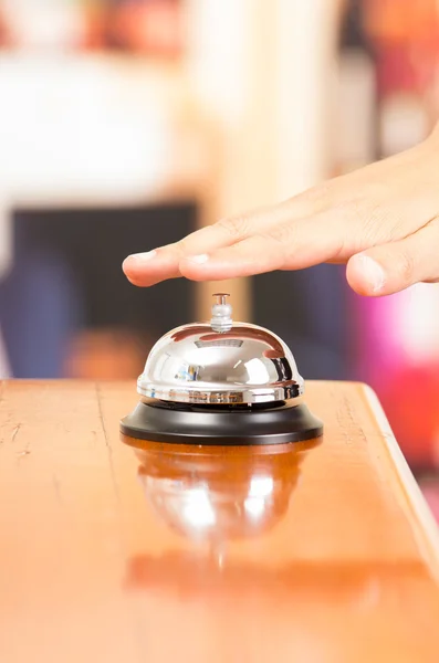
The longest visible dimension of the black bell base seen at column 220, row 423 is 84 mm.
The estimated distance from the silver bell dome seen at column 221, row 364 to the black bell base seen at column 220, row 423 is 29 mm.
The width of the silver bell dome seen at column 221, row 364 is 63 mm.
